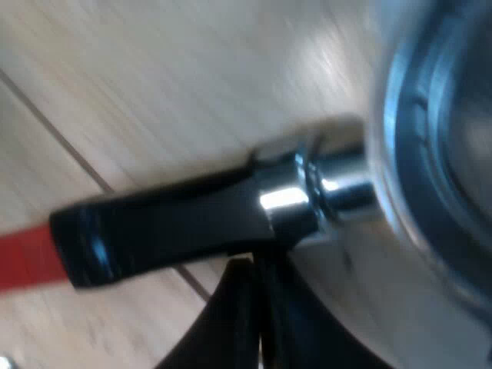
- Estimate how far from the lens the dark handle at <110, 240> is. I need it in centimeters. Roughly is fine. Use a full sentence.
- The distance from the camera to the dark handle at <110, 240> is 12 centimeters.
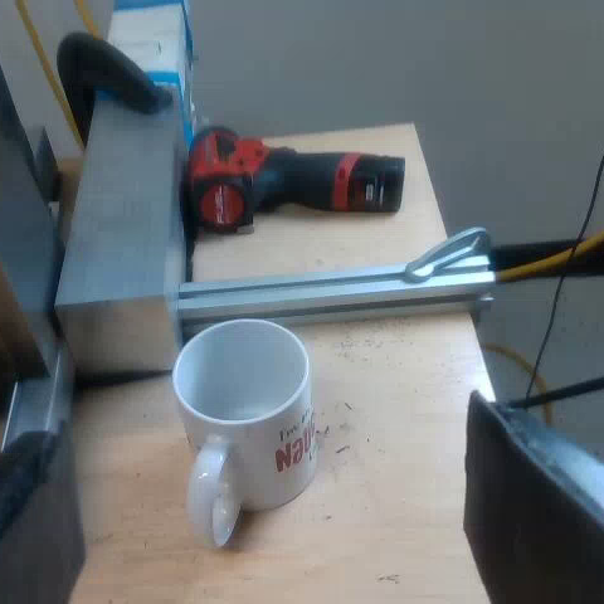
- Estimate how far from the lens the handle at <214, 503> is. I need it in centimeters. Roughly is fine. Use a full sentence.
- The distance from the camera to the handle at <214, 503> is 43 centimeters.
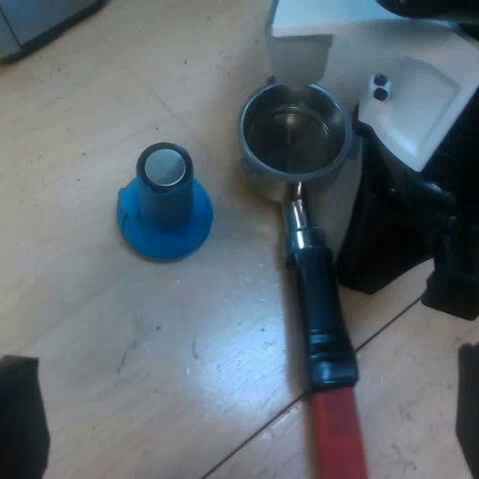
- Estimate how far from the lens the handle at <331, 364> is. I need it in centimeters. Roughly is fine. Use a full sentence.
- The distance from the camera to the handle at <331, 364> is 29 centimeters.
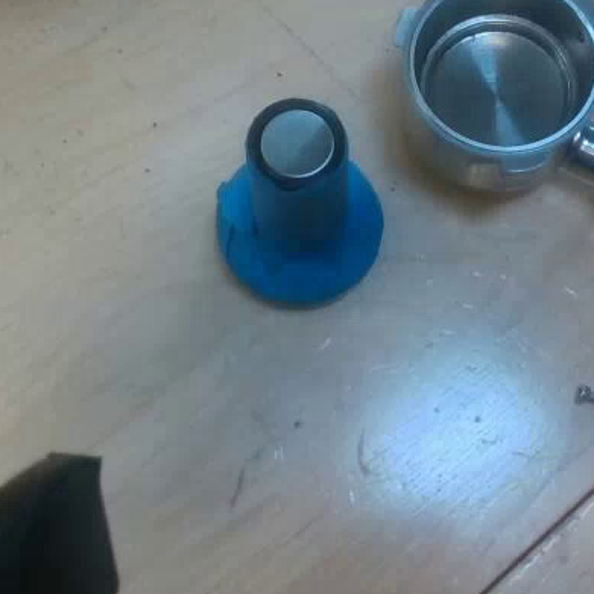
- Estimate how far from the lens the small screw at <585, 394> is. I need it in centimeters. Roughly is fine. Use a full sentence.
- The distance from the camera to the small screw at <585, 394> is 29 centimeters.
